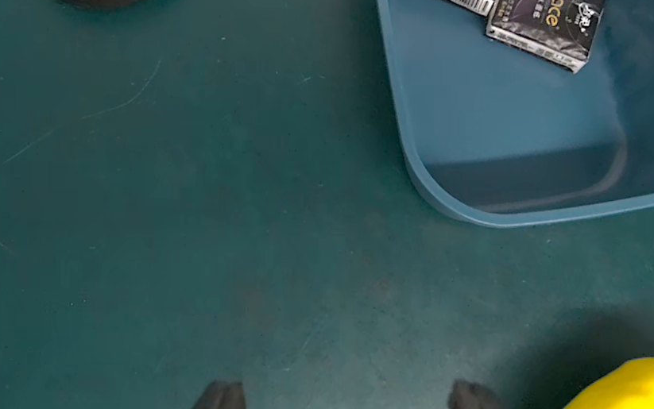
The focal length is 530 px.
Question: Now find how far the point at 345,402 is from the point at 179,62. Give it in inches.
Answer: About 8.3 inches, straight-line.

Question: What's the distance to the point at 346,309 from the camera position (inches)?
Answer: The depth is 12.1 inches.

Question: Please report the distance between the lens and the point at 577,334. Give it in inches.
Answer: Roughly 11.9 inches from the viewpoint.

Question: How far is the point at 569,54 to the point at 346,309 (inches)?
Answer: Looks like 7.7 inches.

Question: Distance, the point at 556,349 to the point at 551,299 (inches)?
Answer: Around 1.0 inches, point to point.

